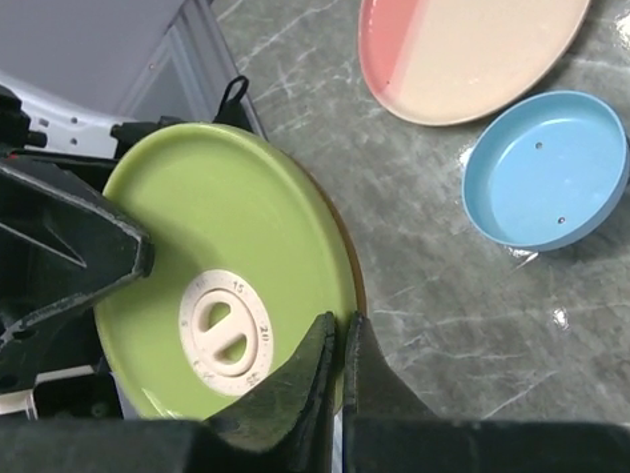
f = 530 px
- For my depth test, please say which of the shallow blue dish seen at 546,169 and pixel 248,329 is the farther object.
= shallow blue dish seen at 546,169
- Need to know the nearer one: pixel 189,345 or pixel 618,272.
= pixel 189,345
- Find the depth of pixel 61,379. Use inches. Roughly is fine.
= 11
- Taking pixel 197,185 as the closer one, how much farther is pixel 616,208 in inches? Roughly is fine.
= 6
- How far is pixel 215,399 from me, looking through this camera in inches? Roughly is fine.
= 7
